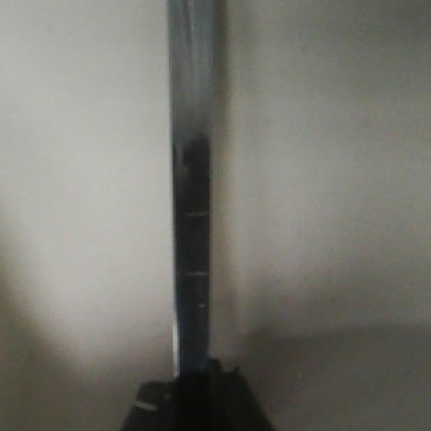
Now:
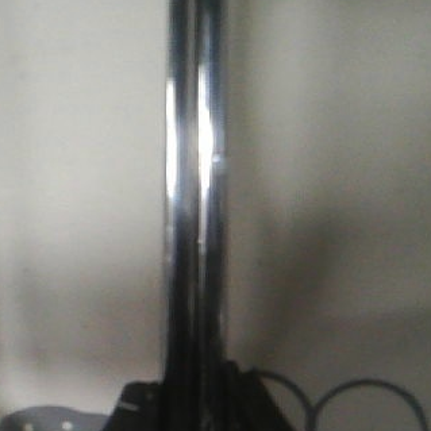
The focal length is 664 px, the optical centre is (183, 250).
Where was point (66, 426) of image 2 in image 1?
out of view
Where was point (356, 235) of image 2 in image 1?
out of view
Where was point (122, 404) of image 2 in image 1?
on the gripper
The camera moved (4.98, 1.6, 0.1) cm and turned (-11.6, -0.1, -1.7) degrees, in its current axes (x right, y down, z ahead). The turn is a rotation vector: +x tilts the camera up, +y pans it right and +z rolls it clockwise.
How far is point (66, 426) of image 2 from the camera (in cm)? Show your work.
Match in image 1: out of view, so can't triangulate
Depth by eye ≈ 14.1 cm
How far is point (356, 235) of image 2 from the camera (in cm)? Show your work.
Match in image 1: out of view, so can't triangulate
Depth by eye ≈ 12.4 cm
